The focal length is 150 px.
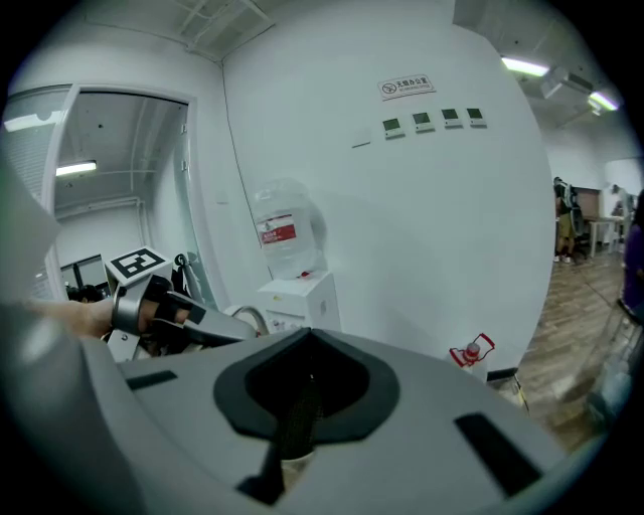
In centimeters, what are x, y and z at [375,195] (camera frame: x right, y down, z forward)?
(24.3, -26.1, 58.9)

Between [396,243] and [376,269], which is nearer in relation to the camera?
[396,243]

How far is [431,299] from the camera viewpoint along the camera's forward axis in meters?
0.59

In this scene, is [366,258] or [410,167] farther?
[366,258]

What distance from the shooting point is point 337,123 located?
0.56m

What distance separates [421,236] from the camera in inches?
21.68

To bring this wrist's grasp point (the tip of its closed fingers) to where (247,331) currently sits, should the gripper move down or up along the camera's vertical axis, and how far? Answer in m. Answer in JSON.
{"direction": "down", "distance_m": 0.022}

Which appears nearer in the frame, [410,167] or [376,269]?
[410,167]

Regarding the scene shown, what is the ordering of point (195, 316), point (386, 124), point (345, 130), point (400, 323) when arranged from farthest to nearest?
point (400, 323) > point (345, 130) > point (386, 124) > point (195, 316)

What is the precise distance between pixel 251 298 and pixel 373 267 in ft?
2.88

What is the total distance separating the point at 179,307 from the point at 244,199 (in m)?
0.96

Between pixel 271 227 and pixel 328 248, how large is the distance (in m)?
0.30

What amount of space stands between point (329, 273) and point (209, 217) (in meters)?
0.84

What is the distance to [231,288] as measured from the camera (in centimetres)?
96.1

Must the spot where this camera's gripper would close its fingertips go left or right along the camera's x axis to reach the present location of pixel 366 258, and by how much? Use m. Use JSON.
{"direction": "right", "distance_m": 0.233}

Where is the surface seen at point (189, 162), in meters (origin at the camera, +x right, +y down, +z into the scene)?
(-0.845, -0.631, 0.725)

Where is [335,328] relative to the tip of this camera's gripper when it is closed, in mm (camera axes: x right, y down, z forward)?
(106, 341, 691)

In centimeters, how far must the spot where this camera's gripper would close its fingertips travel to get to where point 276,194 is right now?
55.4

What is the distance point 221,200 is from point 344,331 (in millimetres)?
1172

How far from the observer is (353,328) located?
2.692ft

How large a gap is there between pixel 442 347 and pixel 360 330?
0.46 m

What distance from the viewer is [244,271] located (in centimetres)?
102.7

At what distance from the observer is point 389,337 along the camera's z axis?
731 mm

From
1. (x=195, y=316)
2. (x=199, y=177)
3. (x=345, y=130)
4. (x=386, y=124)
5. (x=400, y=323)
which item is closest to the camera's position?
(x=195, y=316)

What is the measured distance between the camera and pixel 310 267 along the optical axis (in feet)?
2.16

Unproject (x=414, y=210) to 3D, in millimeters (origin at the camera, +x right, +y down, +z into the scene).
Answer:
(387, -189, 537)

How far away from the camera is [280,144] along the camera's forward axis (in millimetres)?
705
